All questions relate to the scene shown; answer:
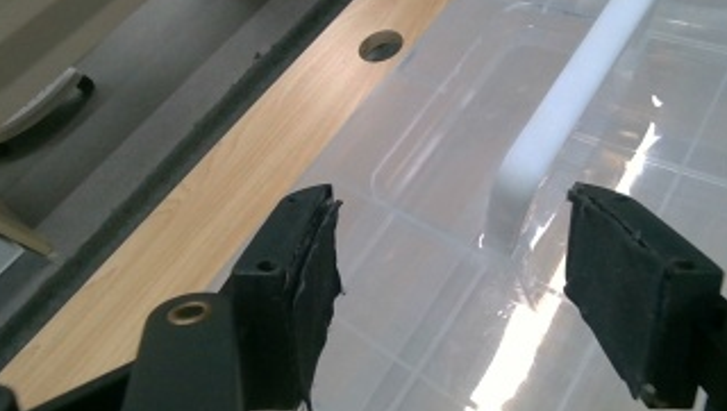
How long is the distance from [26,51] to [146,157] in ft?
1.313

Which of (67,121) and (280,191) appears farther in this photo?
(67,121)

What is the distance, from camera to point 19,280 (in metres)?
1.356

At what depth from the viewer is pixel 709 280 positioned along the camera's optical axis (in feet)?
0.219

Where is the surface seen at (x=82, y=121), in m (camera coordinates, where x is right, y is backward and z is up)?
(-0.931, -1.699, 0.282)

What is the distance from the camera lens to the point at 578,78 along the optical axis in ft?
0.456

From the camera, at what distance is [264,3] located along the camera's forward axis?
5.753 ft

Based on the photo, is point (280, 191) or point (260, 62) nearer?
point (280, 191)

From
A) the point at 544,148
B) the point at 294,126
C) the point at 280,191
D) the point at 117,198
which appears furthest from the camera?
the point at 117,198

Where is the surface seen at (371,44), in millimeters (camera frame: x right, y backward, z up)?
(9, -531, 176)

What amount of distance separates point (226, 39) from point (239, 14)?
0.432 ft

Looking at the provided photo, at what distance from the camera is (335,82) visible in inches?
20.27

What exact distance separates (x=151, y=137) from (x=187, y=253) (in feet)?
4.003

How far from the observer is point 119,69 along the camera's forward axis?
1806 millimetres

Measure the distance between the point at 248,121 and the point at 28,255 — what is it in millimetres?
1157

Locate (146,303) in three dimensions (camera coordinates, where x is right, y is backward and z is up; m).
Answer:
(-0.185, -0.438, -0.083)

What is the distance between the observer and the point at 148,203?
4.575 ft

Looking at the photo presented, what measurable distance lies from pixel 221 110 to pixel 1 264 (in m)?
0.687

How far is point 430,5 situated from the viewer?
1.758 ft

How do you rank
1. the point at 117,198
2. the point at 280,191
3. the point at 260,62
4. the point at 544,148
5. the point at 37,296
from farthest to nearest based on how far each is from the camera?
the point at 260,62 > the point at 117,198 > the point at 37,296 > the point at 280,191 > the point at 544,148

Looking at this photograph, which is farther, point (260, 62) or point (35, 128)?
point (35, 128)

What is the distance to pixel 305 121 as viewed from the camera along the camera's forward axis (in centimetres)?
49.8

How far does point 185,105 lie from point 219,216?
1231mm
